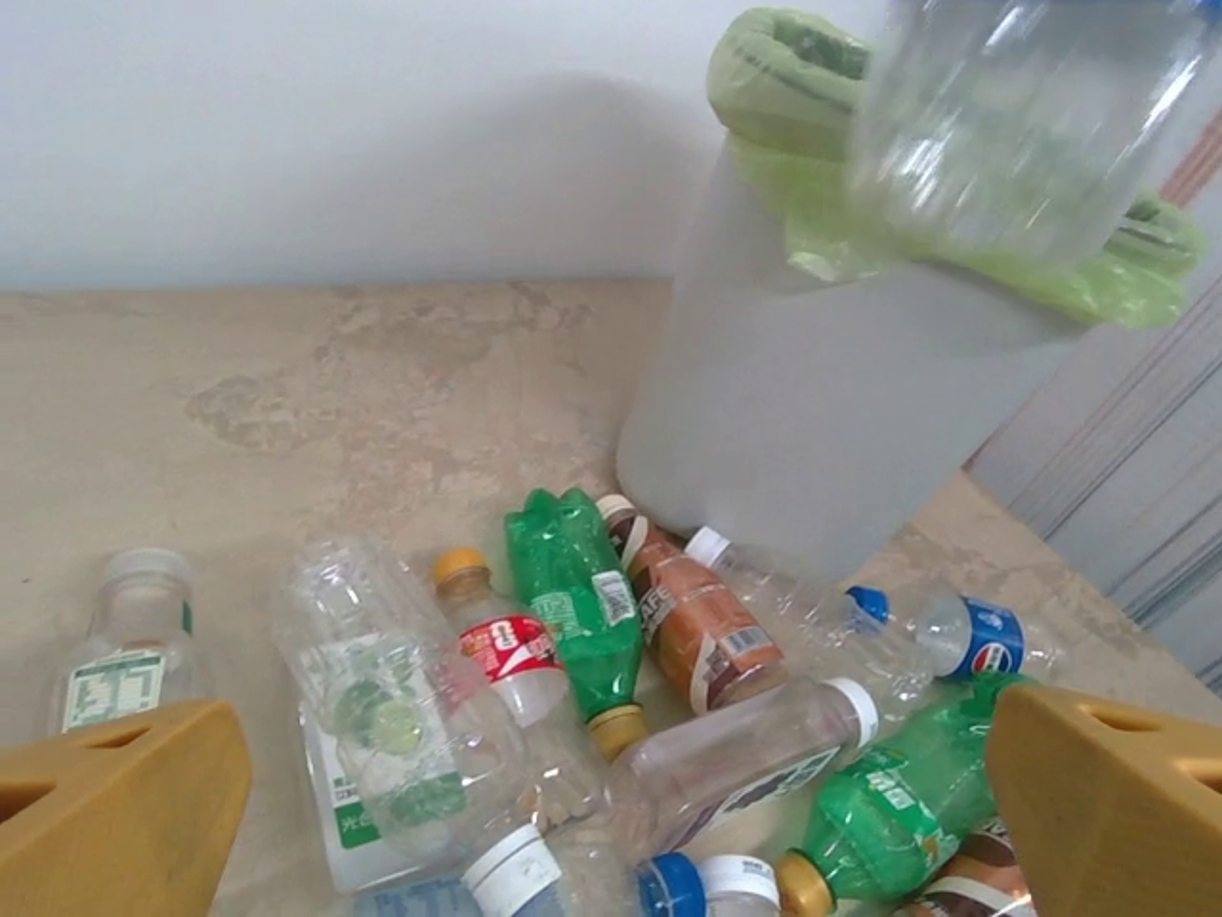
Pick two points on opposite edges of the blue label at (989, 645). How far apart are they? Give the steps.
Actual span ≈ 4.3 cm
Endpoints: (986, 671), (995, 606)
Apparent span = √((995 − 986)² + (671 − 606)²) = 66 px
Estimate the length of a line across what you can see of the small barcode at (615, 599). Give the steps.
Actual span ≈ 2.9 cm
Endpoints: (606, 571), (623, 620)
Apparent span = √((623 − 606)² + (620 − 571)²) = 52 px
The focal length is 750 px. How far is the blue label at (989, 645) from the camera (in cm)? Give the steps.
Depth = focal length × actual span / apparent span = 750 × 4.3 / 66 = 48.9 cm
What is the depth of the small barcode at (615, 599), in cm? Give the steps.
Depth = focal length × actual span / apparent span = 750 × 2.9 / 52 = 41.8 cm
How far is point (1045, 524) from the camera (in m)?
0.756
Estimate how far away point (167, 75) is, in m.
0.496
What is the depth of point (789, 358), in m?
0.406
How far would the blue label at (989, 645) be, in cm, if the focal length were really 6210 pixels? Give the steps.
Depth = focal length × actual span / apparent span = 6210 × 4.3 / 66 = 404.6 cm
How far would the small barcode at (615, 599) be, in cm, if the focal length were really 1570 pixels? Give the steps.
Depth = focal length × actual span / apparent span = 1570 × 2.9 / 52 = 87.6 cm
